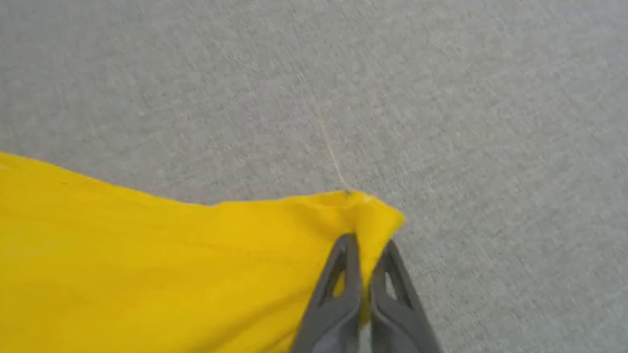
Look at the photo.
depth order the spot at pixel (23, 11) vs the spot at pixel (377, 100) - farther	the spot at pixel (23, 11)
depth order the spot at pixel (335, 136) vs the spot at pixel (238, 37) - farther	the spot at pixel (238, 37)
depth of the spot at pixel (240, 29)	196 millimetres
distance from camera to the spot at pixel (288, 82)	179 millimetres
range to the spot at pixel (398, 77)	174 millimetres
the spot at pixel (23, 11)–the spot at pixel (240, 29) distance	105 millimetres
